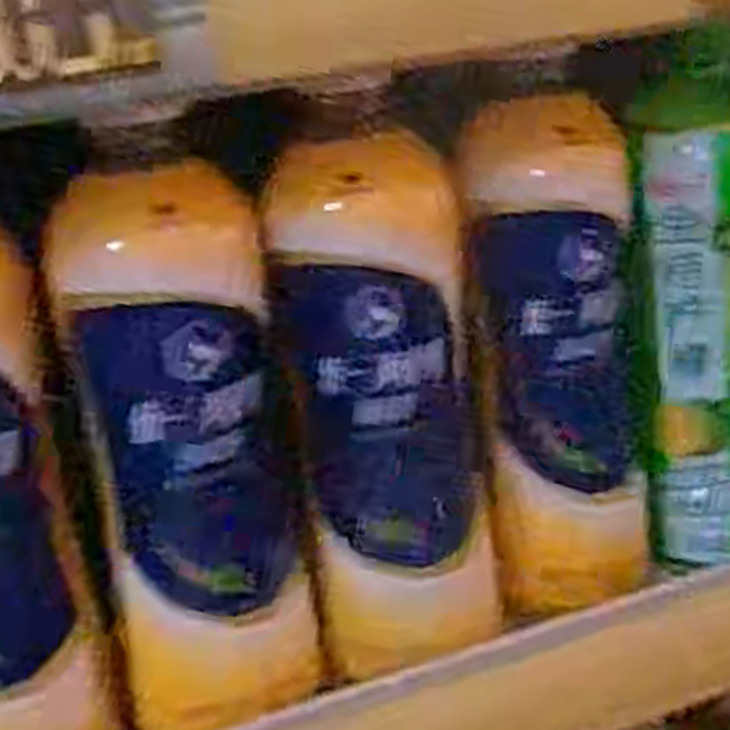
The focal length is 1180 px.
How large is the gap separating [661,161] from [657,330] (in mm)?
62

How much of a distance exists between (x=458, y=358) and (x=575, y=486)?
7.2cm

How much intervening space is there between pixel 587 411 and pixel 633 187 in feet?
0.261

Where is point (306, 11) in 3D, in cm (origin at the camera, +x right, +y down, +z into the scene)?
(-1.5, -9.3, 30.4)

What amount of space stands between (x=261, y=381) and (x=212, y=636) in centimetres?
8.8

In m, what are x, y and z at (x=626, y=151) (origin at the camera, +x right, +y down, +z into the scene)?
(0.089, -0.073, 0.390)

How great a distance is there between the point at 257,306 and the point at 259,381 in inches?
0.90

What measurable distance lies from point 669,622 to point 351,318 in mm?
175

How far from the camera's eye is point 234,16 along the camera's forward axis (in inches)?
11.58

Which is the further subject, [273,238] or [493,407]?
[493,407]

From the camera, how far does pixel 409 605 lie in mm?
416

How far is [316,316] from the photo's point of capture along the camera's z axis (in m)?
0.367

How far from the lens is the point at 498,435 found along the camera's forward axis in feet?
1.331

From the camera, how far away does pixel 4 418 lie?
0.351 meters

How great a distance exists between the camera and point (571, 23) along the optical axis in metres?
0.328

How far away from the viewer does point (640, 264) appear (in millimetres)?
409

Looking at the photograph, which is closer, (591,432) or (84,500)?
(84,500)

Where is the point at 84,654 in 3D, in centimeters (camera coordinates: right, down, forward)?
(-8.5, 8.8, 37.8)

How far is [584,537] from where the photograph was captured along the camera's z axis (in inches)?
16.76

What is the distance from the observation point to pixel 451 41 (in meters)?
0.323
